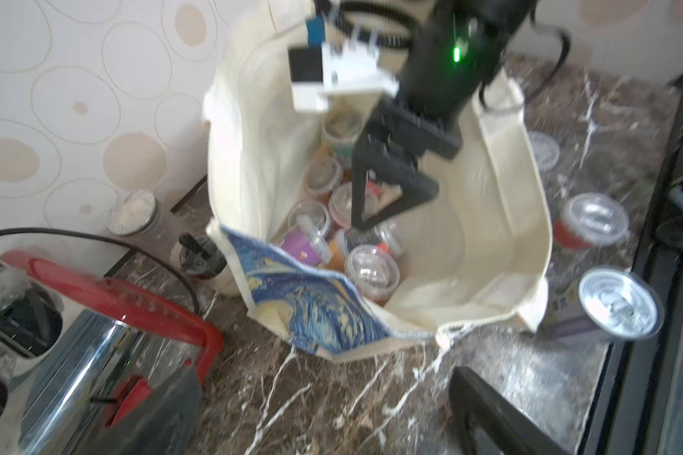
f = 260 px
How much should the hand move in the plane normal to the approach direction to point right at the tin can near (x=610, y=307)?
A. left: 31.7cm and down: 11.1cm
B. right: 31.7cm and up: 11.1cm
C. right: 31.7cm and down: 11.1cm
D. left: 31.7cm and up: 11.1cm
C. right: 31.7cm and down: 11.1cm
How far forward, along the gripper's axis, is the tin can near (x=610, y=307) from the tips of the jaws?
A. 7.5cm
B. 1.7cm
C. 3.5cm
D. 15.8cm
D. 15.8cm
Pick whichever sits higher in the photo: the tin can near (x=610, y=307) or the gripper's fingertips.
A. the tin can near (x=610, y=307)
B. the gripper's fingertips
A. the tin can near (x=610, y=307)
